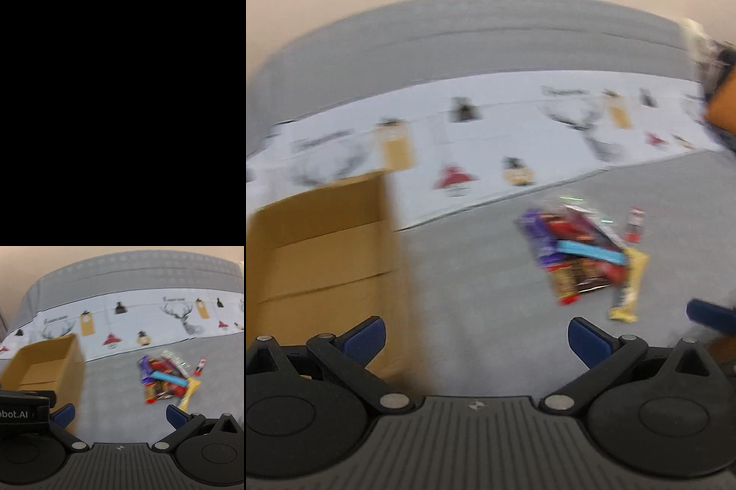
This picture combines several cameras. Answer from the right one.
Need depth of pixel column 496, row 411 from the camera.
I'd estimate 5.5 cm.
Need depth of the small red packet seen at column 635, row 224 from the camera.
I'd estimate 49.4 cm.
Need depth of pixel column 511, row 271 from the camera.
I'd estimate 43.8 cm.
